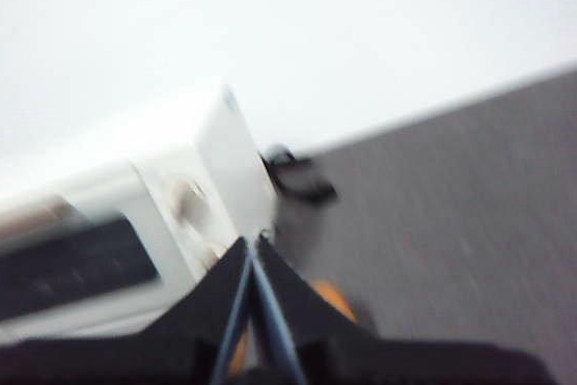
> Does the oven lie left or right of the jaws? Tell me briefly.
From what I can see, left.
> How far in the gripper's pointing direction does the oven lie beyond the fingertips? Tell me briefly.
30.1 cm forward.
